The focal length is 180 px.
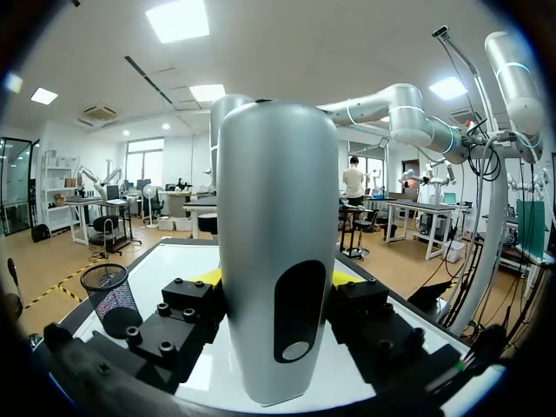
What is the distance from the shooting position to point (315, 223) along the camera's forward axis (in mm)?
72

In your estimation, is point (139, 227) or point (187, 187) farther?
point (187, 187)

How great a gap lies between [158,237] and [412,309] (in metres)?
3.555

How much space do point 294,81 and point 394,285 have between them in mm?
3132

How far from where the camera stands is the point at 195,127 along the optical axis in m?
4.308

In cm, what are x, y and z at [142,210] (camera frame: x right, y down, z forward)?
(-367.3, 21.1, 399.9)

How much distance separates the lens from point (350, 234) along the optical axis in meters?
3.036

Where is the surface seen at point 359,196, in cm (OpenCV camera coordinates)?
(152.6, -11.5, 319.6)

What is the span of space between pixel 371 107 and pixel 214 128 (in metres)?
0.476

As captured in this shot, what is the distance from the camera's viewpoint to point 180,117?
3.563m

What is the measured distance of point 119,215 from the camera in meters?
2.516

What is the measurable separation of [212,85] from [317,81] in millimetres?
1712

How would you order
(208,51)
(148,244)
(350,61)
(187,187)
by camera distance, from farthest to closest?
(187,187) → (148,244) → (350,61) → (208,51)

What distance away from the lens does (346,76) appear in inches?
84.46

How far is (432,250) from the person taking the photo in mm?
2117

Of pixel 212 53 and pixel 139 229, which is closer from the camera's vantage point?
pixel 212 53

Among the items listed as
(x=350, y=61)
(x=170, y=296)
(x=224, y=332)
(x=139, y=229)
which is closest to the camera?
(x=170, y=296)

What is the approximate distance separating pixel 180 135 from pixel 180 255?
18.039ft

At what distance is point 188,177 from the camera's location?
4.888m

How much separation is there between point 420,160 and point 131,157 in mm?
9563

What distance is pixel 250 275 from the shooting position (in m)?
0.072

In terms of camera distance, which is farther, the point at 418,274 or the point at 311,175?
the point at 418,274

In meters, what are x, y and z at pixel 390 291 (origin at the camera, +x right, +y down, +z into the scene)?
(0.252, 0.197, 0.317)
